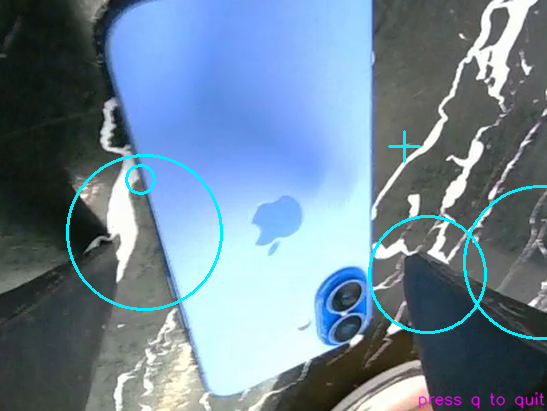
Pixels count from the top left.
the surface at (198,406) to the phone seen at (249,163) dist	11.0 centimetres
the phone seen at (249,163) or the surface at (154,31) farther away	the phone seen at (249,163)
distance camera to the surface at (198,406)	20.5 centimetres
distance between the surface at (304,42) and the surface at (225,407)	14.9 centimetres
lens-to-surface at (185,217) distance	14.7 centimetres
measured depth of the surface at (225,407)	21.3 centimetres
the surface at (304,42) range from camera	13.6 centimetres
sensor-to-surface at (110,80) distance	12.5 centimetres
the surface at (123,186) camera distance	14.2 centimetres
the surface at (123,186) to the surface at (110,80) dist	3.0 centimetres
